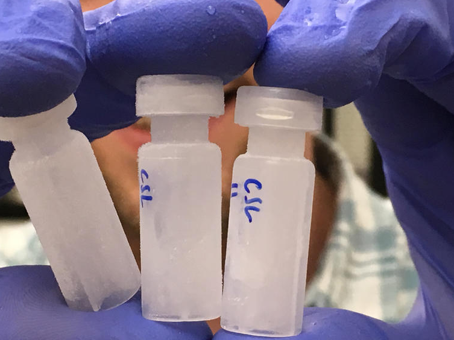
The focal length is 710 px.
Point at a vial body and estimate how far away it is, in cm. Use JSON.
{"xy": [75, 219], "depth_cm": 9.5}
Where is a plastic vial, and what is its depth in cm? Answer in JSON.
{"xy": [270, 213], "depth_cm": 9.1}
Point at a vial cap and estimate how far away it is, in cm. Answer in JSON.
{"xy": [278, 108], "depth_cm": 8.9}
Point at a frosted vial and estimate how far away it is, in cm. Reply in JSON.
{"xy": [179, 198], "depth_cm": 9.2}
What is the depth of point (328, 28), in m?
0.09
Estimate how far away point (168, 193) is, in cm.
9.2
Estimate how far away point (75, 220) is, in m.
0.10
